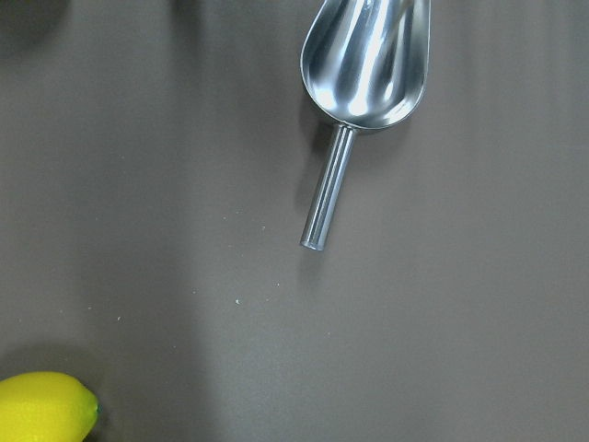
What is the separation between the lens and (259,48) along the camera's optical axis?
0.349m

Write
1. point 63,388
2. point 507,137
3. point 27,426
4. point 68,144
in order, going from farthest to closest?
point 507,137
point 68,144
point 63,388
point 27,426

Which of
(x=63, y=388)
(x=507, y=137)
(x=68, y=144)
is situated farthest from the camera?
(x=507, y=137)

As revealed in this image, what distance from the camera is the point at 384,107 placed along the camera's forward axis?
1.063 feet

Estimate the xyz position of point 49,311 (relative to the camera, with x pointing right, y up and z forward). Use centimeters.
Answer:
(-20.0, -7.5, 34.6)

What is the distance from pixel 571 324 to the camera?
38.4 centimetres

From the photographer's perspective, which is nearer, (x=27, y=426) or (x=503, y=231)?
(x=27, y=426)

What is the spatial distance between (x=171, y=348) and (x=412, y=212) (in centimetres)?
23.4

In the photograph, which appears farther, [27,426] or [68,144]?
[68,144]

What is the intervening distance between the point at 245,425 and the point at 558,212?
0.332 metres

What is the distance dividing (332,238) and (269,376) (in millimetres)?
130

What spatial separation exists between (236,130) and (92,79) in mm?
121

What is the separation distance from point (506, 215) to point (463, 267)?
0.060 meters

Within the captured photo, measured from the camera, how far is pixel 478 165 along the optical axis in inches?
14.52

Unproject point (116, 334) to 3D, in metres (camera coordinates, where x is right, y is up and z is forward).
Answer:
(-0.148, -0.095, 0.351)

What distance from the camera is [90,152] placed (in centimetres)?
34.2

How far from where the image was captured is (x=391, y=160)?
36.3 cm

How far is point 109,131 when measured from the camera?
1.124ft

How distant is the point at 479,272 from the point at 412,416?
14.1cm

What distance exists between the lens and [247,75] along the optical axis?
0.349 m

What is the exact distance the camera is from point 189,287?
35.4 cm

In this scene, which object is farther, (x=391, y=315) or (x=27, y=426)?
(x=391, y=315)

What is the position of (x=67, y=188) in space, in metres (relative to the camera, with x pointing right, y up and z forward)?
(-0.183, 0.025, 0.342)
